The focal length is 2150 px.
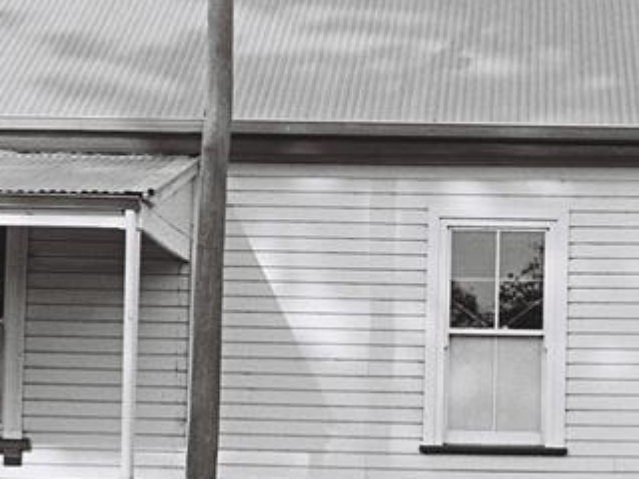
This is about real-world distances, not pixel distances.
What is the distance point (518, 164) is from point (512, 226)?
0.52 m

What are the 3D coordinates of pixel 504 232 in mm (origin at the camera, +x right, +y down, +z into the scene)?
(1550, -59, 18001)

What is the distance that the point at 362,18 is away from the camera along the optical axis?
65.8 feet

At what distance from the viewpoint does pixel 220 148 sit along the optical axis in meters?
15.9

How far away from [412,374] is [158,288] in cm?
226

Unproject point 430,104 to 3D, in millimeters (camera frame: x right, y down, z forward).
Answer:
(943, -1146, 18260)

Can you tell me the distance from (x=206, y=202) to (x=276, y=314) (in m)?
2.49

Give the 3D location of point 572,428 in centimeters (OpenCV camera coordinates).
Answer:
(209, 156, 1771)

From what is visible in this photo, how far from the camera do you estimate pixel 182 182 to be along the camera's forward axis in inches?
688

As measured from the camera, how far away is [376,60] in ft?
62.8

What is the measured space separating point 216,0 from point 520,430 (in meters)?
4.53

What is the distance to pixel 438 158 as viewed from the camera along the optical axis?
1799cm

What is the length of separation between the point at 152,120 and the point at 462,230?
109 inches

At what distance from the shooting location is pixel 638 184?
1785 centimetres

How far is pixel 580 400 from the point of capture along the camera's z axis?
58.2 feet

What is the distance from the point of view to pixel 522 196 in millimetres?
17964

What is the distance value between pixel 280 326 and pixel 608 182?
2991 mm

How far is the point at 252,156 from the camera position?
18.1 metres
